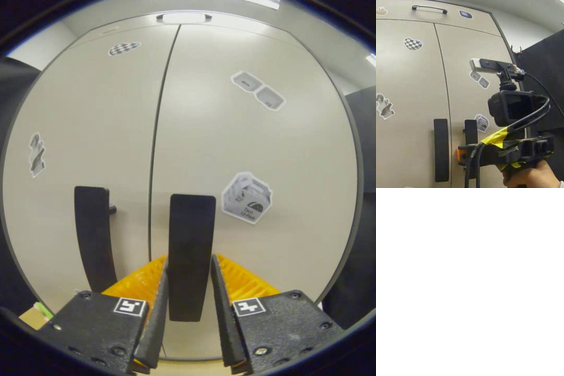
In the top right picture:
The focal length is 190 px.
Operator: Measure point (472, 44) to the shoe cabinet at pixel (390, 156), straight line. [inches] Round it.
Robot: 16 inches
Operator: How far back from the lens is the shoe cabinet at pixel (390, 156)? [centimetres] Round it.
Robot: 31 centimetres
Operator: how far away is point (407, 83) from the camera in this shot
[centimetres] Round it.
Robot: 38 centimetres
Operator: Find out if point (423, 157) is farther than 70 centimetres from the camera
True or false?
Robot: false
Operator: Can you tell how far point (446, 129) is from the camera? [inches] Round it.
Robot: 14 inches
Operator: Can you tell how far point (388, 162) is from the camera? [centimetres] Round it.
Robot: 30 centimetres
